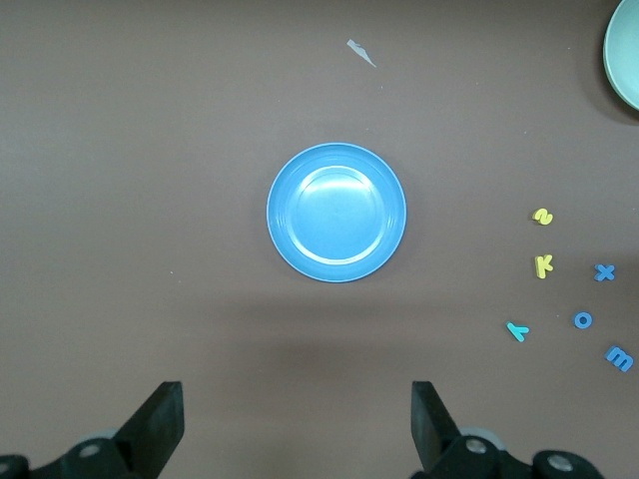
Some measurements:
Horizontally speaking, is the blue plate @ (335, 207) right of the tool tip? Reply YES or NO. YES
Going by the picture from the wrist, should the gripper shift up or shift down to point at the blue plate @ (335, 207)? up
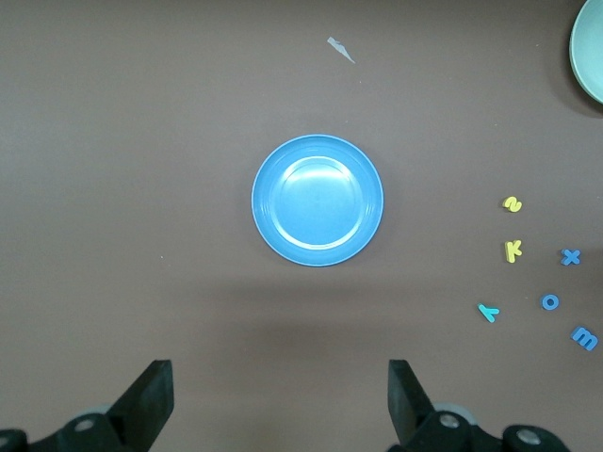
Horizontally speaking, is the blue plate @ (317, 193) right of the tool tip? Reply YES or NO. YES
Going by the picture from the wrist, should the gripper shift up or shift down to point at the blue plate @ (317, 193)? up
